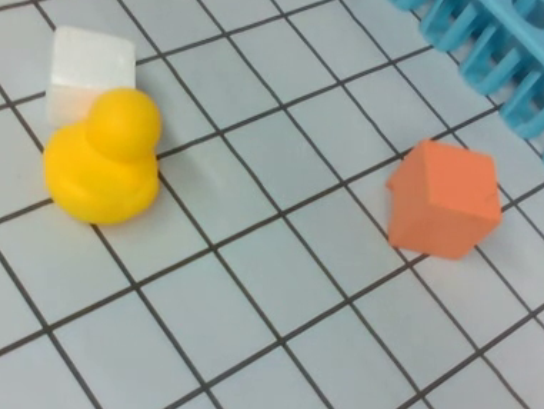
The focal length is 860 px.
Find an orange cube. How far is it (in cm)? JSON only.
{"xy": [443, 199], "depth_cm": 36.1}
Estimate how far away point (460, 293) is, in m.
0.383
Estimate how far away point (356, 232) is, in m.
0.385
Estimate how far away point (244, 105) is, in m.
0.405
